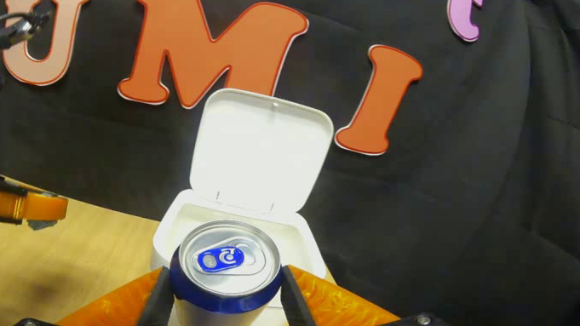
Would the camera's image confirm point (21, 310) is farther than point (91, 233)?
No

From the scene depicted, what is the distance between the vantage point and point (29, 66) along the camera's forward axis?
1.232ft

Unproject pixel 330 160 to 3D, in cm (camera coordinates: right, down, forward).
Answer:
(9.8, -0.7, 65.5)

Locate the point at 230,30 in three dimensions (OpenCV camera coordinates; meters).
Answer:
(-0.100, -0.289, 0.456)

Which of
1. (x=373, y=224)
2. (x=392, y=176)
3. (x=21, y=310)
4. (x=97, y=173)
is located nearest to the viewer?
(x=21, y=310)

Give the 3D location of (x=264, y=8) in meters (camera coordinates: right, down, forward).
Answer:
(-0.031, -0.335, 0.448)

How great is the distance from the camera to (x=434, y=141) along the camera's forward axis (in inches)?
26.90

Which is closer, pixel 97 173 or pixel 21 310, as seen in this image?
pixel 21 310

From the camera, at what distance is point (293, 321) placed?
0.108 meters

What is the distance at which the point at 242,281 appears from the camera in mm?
118

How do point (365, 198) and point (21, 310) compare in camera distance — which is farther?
point (365, 198)

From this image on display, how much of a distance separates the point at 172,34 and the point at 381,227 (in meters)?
0.805

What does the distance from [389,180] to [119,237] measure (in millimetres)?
714

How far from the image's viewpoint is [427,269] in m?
0.717

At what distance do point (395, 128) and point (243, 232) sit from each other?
0.597 meters

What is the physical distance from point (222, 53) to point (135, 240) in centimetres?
52.4

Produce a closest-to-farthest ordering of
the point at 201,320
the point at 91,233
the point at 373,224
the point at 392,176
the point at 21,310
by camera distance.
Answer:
1. the point at 201,320
2. the point at 21,310
3. the point at 91,233
4. the point at 392,176
5. the point at 373,224

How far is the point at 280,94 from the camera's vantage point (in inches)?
21.63

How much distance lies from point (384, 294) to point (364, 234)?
25.6cm

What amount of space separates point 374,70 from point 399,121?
0.158m

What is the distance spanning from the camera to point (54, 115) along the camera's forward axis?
455 mm

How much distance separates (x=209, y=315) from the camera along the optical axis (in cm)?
11.4

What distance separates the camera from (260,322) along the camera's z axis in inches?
10.86
